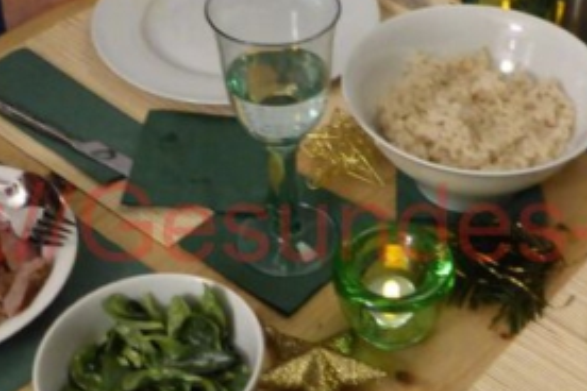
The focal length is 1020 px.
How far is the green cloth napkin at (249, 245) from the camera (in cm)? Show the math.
Opposite edges: (212, 213), (323, 288)
Real size: about 10.8 cm
Apparent size = sqrt((323 - 212)^2 + (288 - 213)^2) = 134 px
Depth = focal length * real size / apparent size = 1020 * 10.8 / 134 = 82.2 cm
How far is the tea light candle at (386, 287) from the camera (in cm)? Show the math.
Opposite edges: (393, 223), (393, 352)
Real size: about 9.5 cm
Apparent size = 352 - 223 = 129 px
Depth = focal length * real size / apparent size = 1020 * 9.5 / 129 = 75.1 cm
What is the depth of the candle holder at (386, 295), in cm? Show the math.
Opposite edges: (393, 223), (393, 352)
Real size: about 9.5 cm
Apparent size = 352 - 223 = 129 px
Depth = focal length * real size / apparent size = 1020 * 9.5 / 129 = 75.1 cm
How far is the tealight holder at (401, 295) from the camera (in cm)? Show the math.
Opposite edges: (394, 224), (394, 352)
Real size: about 9.4 cm
Apparent size = 352 - 224 = 128 px
Depth = focal length * real size / apparent size = 1020 * 9.4 / 128 = 74.9 cm
